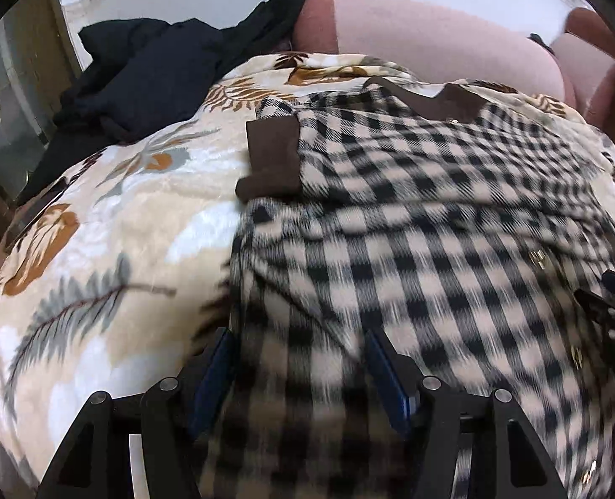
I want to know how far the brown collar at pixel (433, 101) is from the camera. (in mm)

276 mm

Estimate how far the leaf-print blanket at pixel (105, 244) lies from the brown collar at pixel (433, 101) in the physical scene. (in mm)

403 mm

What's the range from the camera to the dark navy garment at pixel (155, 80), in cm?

27.3 cm

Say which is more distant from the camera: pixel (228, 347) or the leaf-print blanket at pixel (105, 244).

the leaf-print blanket at pixel (105, 244)

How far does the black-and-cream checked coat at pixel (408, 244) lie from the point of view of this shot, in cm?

14.9 cm

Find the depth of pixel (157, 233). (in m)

0.161 m

